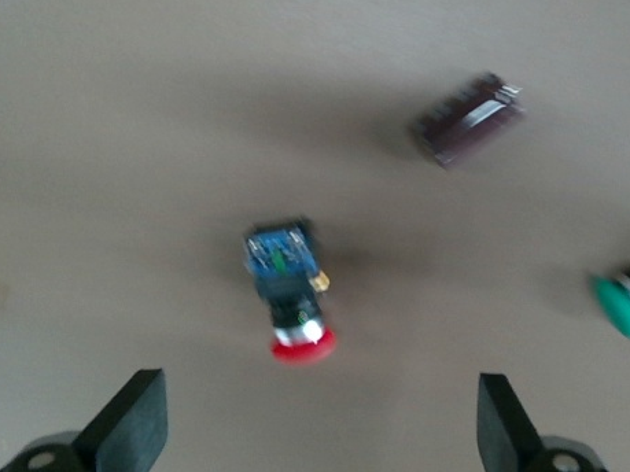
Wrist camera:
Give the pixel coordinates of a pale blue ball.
Not in this picture

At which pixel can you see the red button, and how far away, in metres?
(288, 287), 0.297 metres

